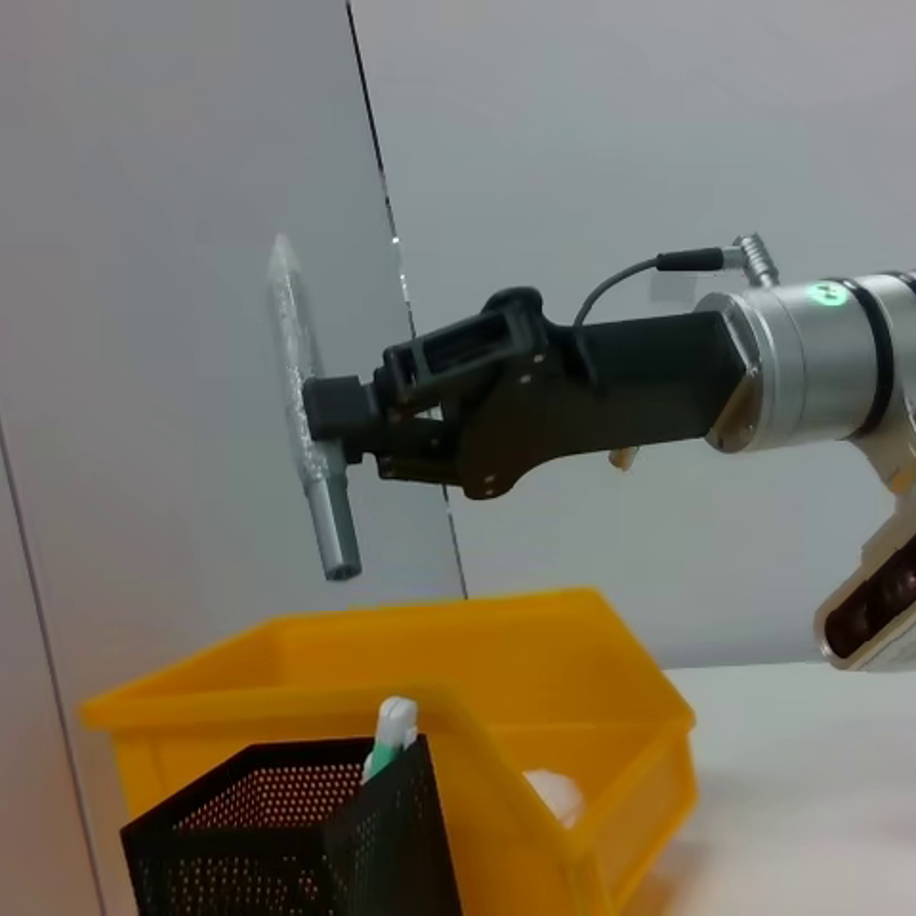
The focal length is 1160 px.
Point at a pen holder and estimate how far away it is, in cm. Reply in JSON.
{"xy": [279, 834], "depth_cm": 32.6}
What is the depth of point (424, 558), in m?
0.854
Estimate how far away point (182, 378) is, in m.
0.652
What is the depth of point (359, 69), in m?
0.888
